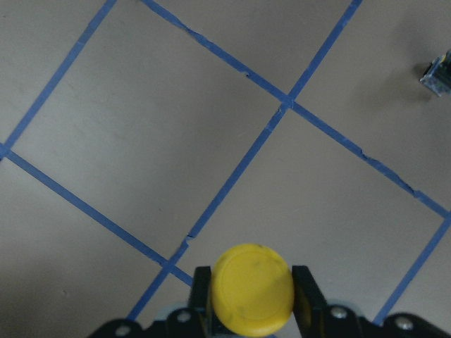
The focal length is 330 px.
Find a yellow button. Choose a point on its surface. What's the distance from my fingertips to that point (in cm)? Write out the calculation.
Where the fingertips would meet: pixel (251, 286), depth: about 16.0 cm
Yellow button: pixel (254, 292), depth: about 14.0 cm
Forward = object depth - fingertip depth = 14.0 - 16.0 = -2.0 cm
Right of the fingertips: about 0.0 cm
Down from the fingertips: about -0.5 cm
Total distance = sqrt(forward^2 + right^2 + down^2) = sqrt((-2.0)^2 + 0.0^2 + (-0.5)^2) = 2.1 cm
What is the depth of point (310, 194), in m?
0.387
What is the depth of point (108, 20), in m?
0.385
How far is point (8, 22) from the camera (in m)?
0.385
